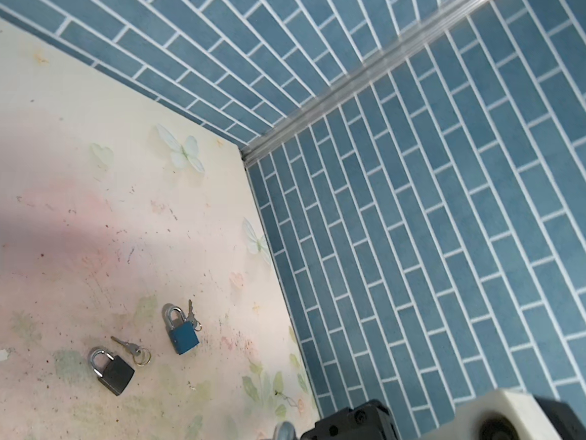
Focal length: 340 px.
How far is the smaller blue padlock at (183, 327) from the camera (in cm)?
46.8
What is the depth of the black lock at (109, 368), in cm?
36.8
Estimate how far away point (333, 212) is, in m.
0.803
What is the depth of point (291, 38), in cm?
61.9
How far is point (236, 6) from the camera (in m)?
0.530
